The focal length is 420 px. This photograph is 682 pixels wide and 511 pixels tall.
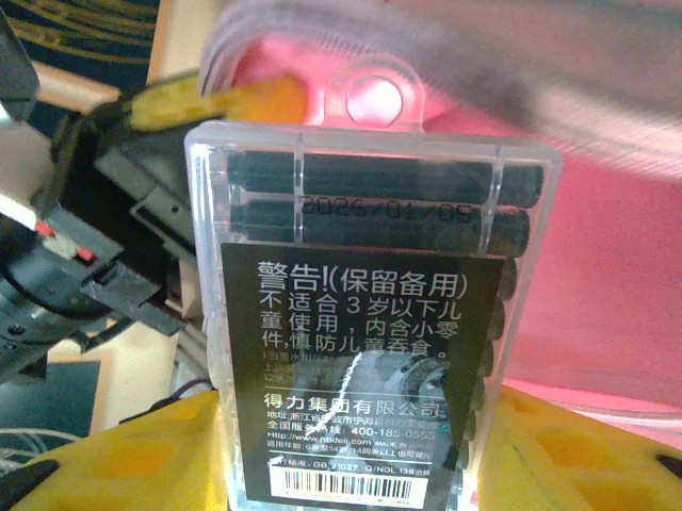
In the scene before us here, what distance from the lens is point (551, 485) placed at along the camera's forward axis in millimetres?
60

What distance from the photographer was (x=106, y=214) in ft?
0.468

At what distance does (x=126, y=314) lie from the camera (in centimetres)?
15.3

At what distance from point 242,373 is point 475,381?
0.043 meters

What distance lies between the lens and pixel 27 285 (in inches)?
6.50

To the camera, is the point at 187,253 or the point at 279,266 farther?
the point at 187,253

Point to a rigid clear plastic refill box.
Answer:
(362, 266)

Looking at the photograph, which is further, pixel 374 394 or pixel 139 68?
pixel 139 68

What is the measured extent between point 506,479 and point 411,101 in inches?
2.75

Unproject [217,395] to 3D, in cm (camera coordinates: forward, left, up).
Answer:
(8.9, 2.6, -2.9)

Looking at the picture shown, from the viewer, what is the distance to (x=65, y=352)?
1.941 feet

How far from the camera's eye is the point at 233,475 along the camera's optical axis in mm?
89

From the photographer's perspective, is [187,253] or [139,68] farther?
[139,68]

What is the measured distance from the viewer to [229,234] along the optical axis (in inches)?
2.71

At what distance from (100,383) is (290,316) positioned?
26.93 inches

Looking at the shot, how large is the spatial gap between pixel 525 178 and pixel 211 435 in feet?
0.243

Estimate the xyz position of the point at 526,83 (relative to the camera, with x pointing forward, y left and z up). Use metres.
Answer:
(0.085, -0.038, 0.036)

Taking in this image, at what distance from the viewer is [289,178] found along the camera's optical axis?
65 mm
